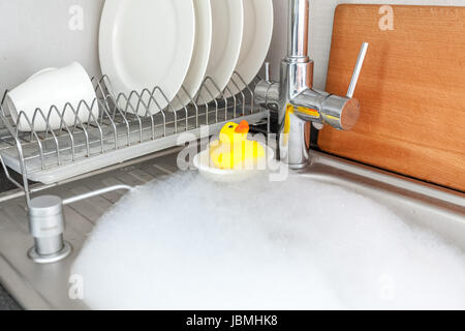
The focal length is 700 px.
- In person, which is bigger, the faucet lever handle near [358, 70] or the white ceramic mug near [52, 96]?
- the white ceramic mug
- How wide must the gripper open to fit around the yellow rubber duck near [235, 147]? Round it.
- 0.06 metres
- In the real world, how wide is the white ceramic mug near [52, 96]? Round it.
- 0.07 metres
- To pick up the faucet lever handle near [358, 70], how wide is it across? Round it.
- 0.01 metres
